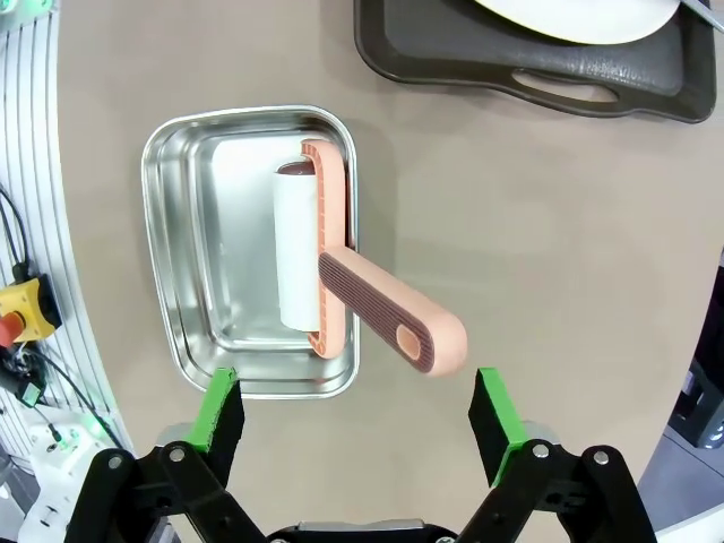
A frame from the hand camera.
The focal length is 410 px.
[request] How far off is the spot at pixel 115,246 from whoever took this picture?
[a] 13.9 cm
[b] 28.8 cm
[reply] b
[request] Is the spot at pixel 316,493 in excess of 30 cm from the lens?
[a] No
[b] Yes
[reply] b
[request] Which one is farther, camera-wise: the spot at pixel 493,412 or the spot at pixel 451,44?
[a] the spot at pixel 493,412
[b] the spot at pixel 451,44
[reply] b
